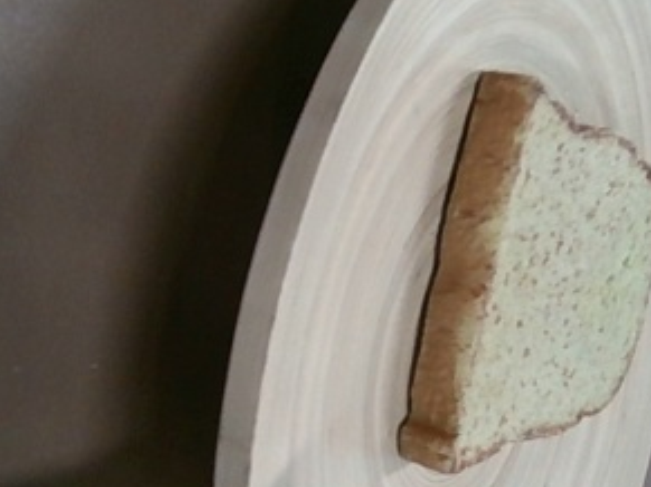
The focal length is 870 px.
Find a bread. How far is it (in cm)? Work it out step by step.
Position in the image: (551, 233)
Edges: (499, 448), (578, 123)
Span in pixels = √((578 − 499)² + (448 − 123)²) = 334 px
Actual span ≈ 10.8 cm
Depth = focal length × actual span ÷ span in pixels = 870 × 10.8 ÷ 334 = 28.1 cm
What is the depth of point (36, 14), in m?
0.154
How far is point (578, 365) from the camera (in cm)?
32.2
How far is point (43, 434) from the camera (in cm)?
16.9
